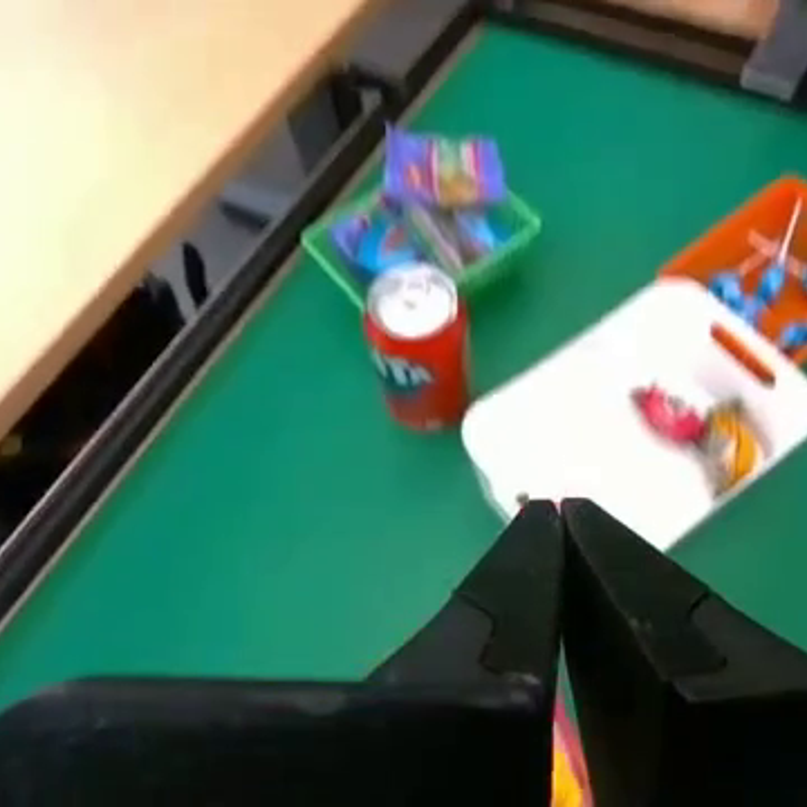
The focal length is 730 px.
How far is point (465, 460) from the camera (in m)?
0.52
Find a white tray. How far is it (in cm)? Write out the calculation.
Position in the image: (559, 440)
Edges: (578, 335), (703, 518)
Span in the image = √((703 - 578)² + (518 - 335)²) = 222 px
True span ≈ 15.1 cm
Distance = focal length × true span / span in the image = 730 × 15.1 / 222 = 49.7 cm
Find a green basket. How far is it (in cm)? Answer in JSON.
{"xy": [514, 216], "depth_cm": 56.5}
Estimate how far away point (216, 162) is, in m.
0.65
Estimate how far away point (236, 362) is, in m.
0.57
